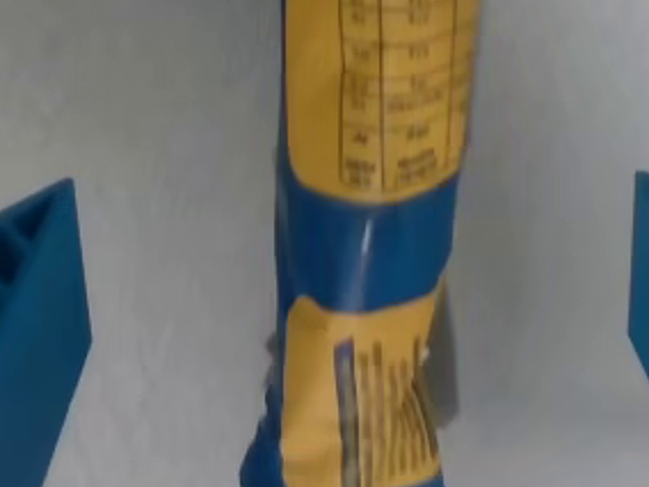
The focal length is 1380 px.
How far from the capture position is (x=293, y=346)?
0.250m

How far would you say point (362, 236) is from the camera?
23.1 cm

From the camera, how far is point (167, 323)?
281 millimetres

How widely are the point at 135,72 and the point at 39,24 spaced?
0.062 feet

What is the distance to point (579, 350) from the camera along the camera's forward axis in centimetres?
28.5

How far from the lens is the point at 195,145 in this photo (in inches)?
10.33

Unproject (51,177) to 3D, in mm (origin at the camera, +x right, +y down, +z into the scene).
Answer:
(-52, -13, 265)

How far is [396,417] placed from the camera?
254 millimetres

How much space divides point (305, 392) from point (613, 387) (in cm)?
7.4

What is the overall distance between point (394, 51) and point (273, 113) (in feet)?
0.165

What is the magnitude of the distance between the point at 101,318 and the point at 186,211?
30 mm

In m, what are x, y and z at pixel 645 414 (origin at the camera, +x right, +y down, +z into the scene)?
(0.068, 0.036, 0.292)

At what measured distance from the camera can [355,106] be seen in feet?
0.724

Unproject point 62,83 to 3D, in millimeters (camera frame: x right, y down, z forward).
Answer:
(-48, -30, 257)

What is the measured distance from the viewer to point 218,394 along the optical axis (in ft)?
0.947

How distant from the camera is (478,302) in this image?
279 mm
